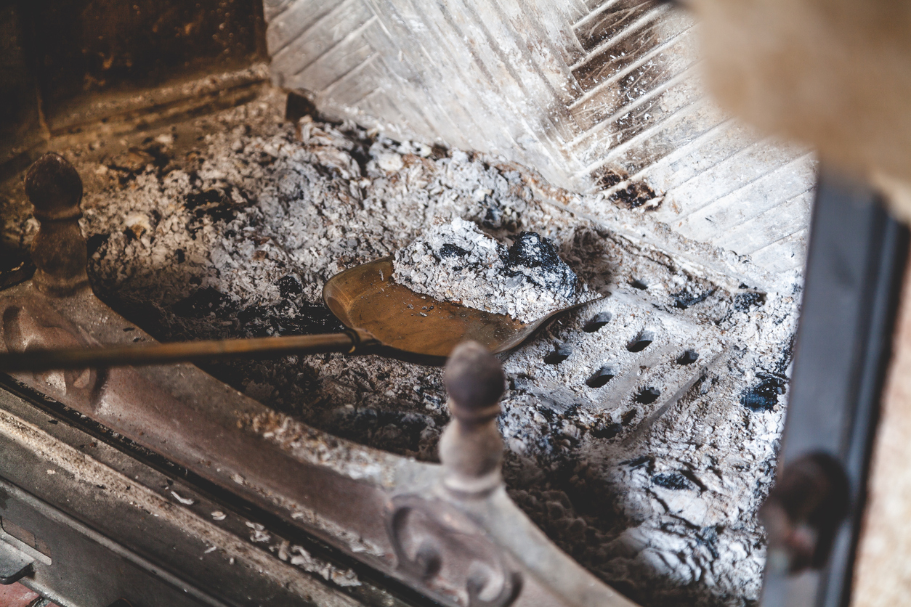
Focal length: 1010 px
[request] What is the real-world size of the metal finial knob at (473, 421) at its longest?
[reply] Around 5.7cm.
[request] What depth would a depth sensor at the camera report for the metal finial knob at (473, 421)?
[reply] Around 37.3cm.
[request] i need the depth for the black charcoal chunk at (540, 264)
[reply] Around 55.2cm.
[request] what is distance between the black charcoal chunk at (540, 264) and the metal finial knob at (473, 421)
[reply] Around 19.4cm.
